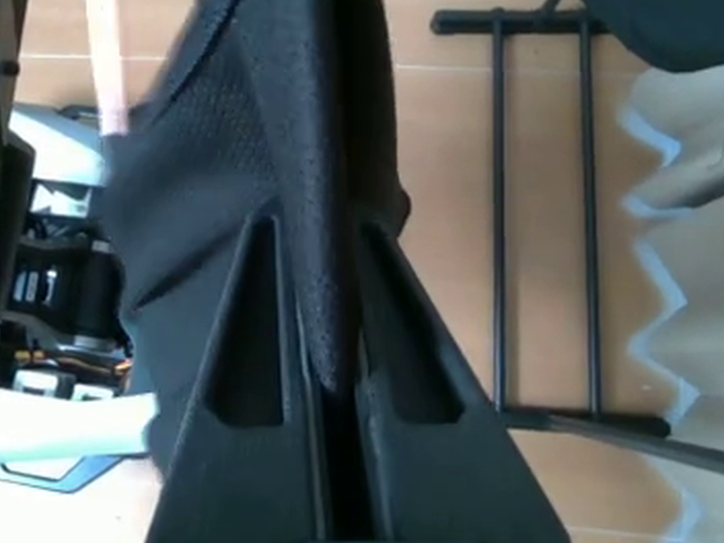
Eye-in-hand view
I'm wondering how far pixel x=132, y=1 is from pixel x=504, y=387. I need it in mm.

1030 mm

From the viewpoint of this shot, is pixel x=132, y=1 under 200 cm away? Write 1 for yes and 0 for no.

1

